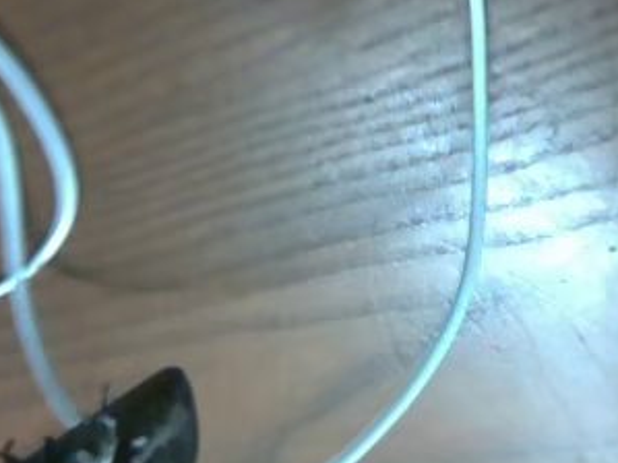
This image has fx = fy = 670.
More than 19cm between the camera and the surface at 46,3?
no
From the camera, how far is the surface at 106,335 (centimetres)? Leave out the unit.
20.7
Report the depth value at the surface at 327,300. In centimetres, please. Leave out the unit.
18.3
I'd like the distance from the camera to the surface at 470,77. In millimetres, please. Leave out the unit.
138
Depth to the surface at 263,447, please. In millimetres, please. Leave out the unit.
223
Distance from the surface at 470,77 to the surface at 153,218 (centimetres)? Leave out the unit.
8.7
